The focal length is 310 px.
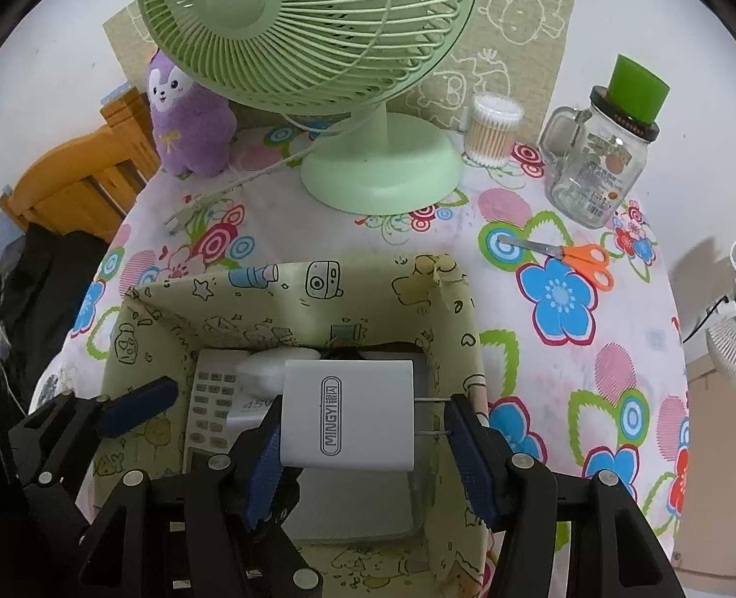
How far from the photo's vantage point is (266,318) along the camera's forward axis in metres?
0.167

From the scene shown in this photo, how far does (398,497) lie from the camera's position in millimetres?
141

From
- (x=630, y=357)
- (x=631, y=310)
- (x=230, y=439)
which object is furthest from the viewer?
(x=631, y=310)

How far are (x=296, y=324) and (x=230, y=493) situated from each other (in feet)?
0.378

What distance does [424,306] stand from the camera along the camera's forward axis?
15.7cm

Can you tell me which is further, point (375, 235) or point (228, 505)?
point (375, 235)

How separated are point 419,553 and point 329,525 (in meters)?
0.053

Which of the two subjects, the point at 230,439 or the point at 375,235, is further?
the point at 375,235

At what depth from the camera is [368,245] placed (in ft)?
0.874

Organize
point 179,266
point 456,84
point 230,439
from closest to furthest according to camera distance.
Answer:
1. point 230,439
2. point 179,266
3. point 456,84

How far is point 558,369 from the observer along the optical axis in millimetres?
202

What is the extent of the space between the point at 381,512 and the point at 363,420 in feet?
0.286

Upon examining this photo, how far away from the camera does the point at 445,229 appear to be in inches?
10.61

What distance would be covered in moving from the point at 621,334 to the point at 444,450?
214 millimetres

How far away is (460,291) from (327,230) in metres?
0.178

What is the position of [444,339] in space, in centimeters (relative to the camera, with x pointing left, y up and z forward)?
(-3.6, -1.9, 14.2)

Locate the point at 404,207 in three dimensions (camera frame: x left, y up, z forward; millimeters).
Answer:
(-34, 87, 280)

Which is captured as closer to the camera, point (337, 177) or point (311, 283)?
point (311, 283)

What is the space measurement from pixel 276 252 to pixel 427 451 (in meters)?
0.209

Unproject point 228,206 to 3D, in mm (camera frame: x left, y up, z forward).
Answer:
(155, 106, 309)

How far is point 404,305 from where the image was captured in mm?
155

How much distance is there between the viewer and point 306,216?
0.949 ft

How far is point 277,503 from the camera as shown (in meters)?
0.086
